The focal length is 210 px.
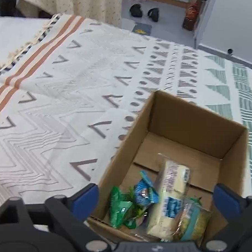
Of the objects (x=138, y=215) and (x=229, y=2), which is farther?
(x=229, y=2)

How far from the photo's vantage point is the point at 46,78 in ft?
1.521

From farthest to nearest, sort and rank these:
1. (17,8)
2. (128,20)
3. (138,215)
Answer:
1. (128,20)
2. (17,8)
3. (138,215)

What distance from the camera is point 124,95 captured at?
0.442 meters

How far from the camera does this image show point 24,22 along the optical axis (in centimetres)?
66.0

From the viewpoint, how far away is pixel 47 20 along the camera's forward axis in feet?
2.081

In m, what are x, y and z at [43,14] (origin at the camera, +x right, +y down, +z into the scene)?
(-0.510, -0.660, 1.021)

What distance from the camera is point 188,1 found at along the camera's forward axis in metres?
2.161

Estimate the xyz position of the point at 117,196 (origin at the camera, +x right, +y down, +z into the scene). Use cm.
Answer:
(-1.2, 8.8, 24.6)

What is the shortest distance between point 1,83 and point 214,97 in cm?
54.1

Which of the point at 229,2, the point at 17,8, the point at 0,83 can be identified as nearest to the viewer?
the point at 0,83

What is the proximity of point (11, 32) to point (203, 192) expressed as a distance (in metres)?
0.779

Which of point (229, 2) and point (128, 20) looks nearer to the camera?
point (229, 2)

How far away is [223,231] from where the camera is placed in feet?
0.200

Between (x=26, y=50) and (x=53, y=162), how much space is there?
410 mm

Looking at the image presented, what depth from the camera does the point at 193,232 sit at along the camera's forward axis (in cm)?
22.3

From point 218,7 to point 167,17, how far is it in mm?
823

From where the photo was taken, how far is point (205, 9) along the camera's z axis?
1430mm

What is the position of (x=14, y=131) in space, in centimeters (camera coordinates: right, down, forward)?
(-21.8, 0.7, 35.8)

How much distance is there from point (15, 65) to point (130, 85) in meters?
0.331

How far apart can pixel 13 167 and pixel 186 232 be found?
0.931 feet

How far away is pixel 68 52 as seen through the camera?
1.793ft

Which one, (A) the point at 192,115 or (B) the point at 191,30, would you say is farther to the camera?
(B) the point at 191,30
